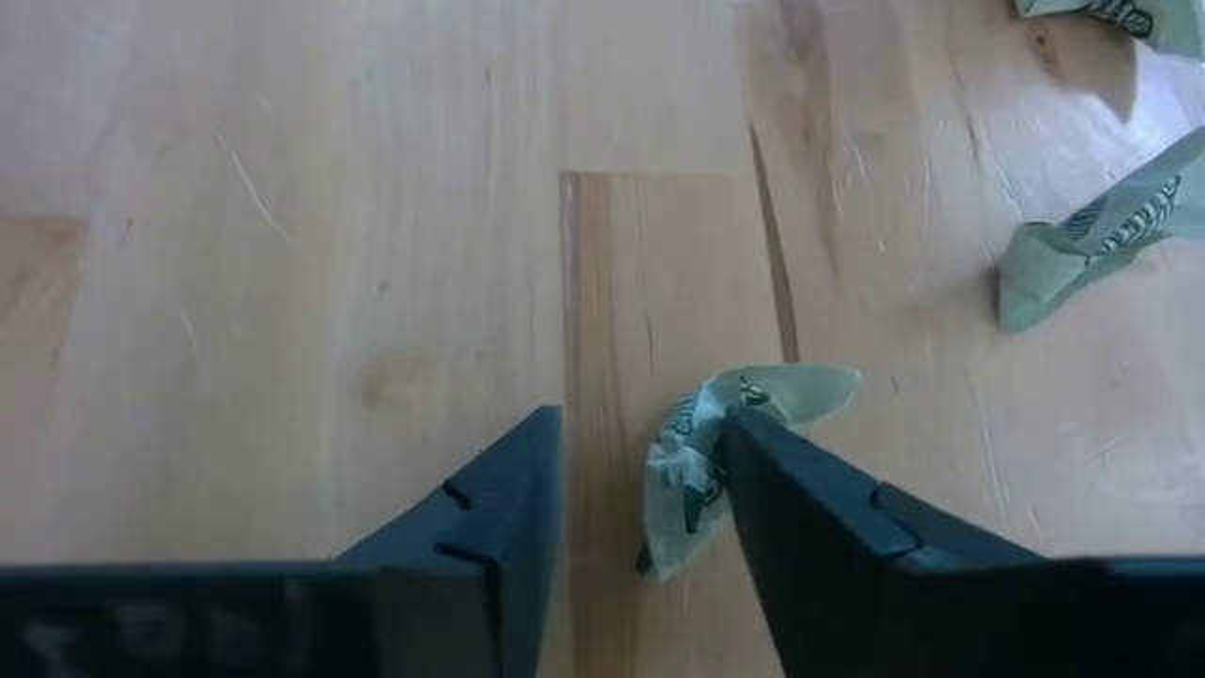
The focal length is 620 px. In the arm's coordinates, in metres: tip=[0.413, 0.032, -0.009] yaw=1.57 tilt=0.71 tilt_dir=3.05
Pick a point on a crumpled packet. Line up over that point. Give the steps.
Crumpled packet: pixel (684, 462)
Going straight down, the gripper lands at: (658, 439)
Gap right in the image ~ 0.003 m
Gap up in the image ~ -0.005 m
Image right, in the arm's axes = (cos(yaw), sin(yaw)) = (cos(1.57), sin(1.57)) = (0.001, 1.000)
Image up, in the arm's axes = (-sin(yaw), cos(yaw)) = (-1.000, 0.001)
Move = gap right * image right + gap up * image up = 0.003 * (0.001, 1.000) + (-0.005) * (-1.000, 0.001) = (0.005, 0.003) m
Target = tip + move = (0.413, 0.032) + (0.005, 0.003) = (0.418, 0.035) m
Distance to move = sqrt(0.005**2 + 0.003**2) = 0.006 m
Lined up to begin with (within 0.02 m)? 0.006 < 0.02, so yes
